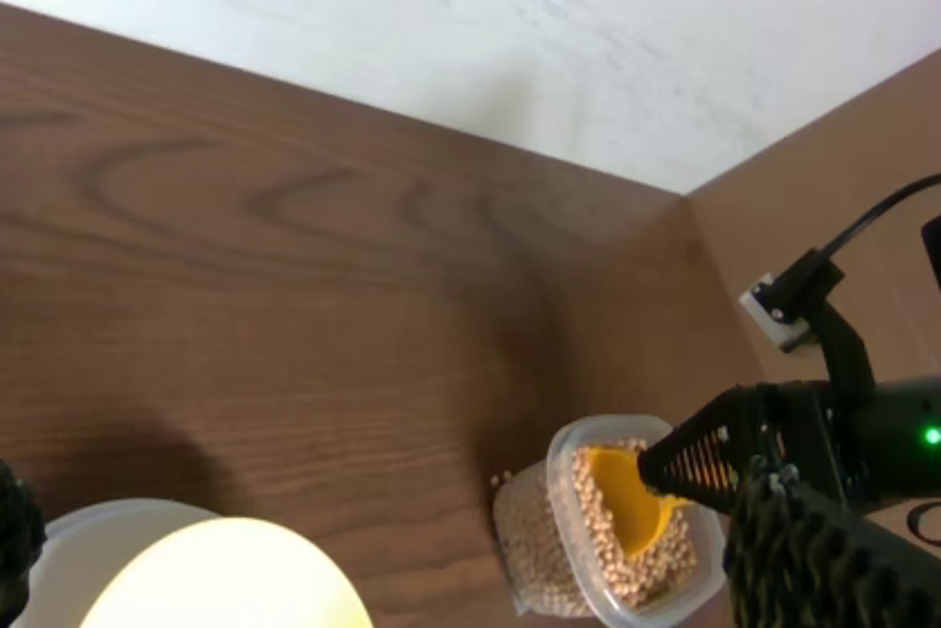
remaining stroke from the jaw tips to the yellow scoop (centimeters): 27
left/right shift for the yellow scoop (centimeters): right by 14
